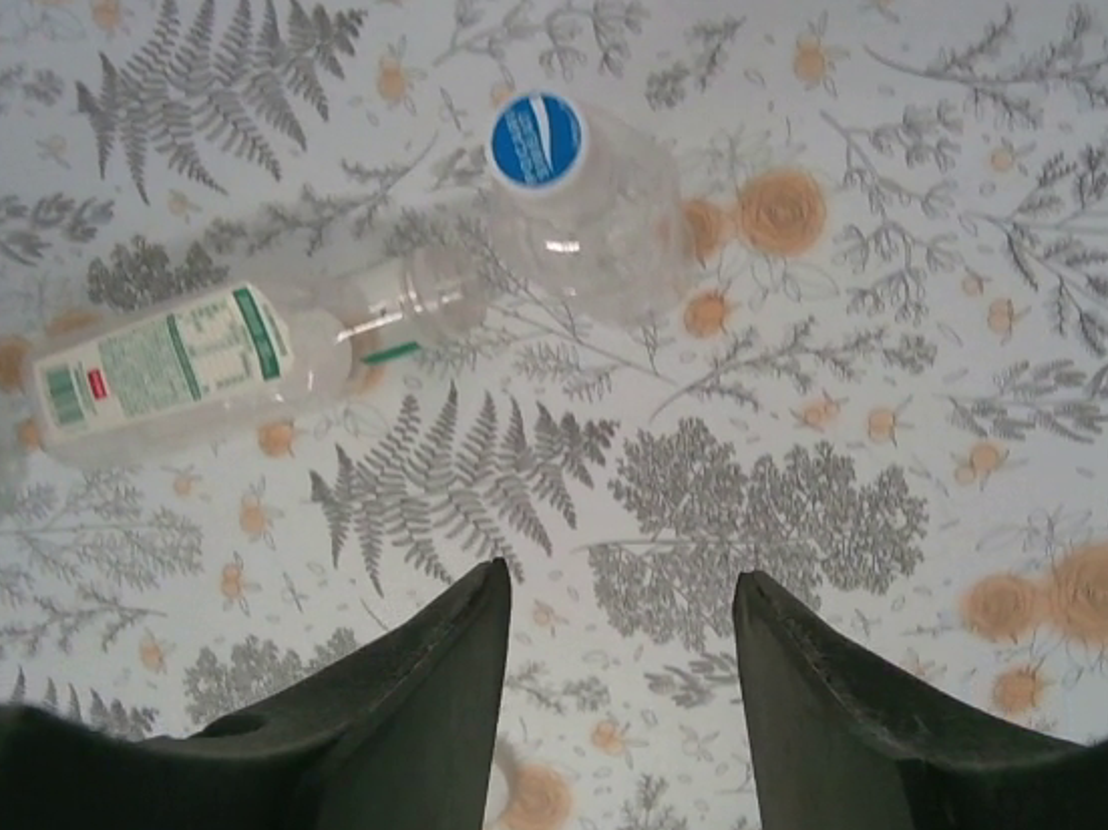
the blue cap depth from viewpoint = 0.206 m
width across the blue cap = 0.024 m
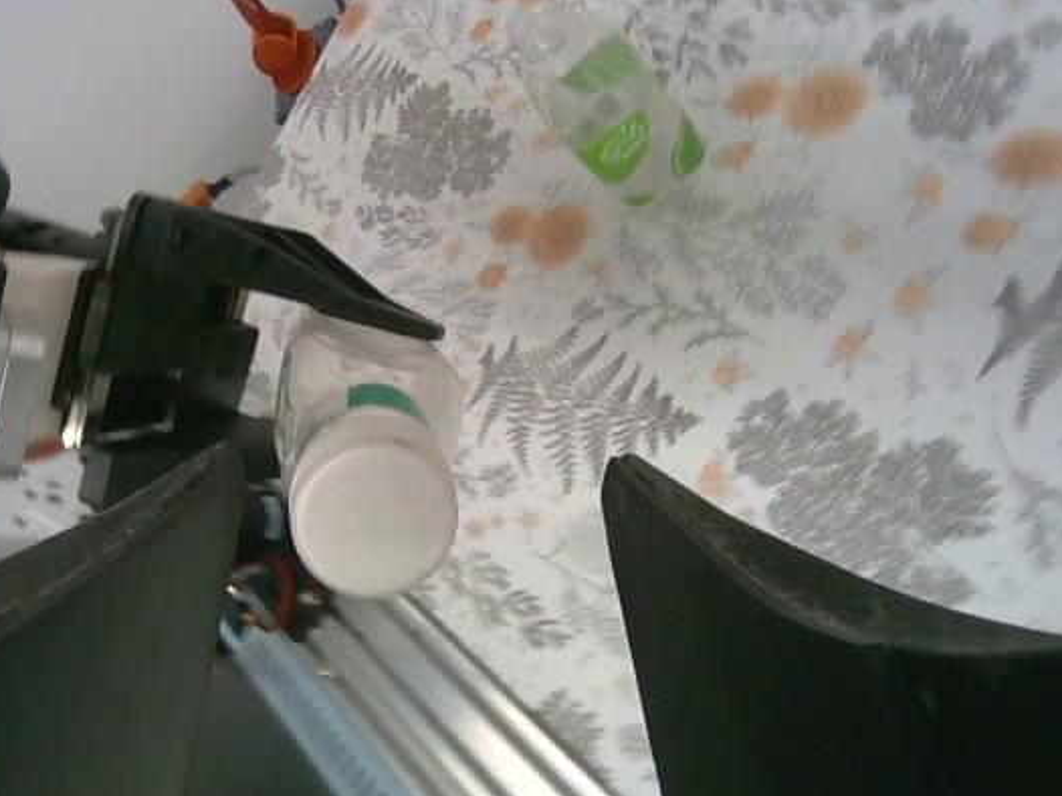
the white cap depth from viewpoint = 0.182 m
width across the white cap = 0.038 m
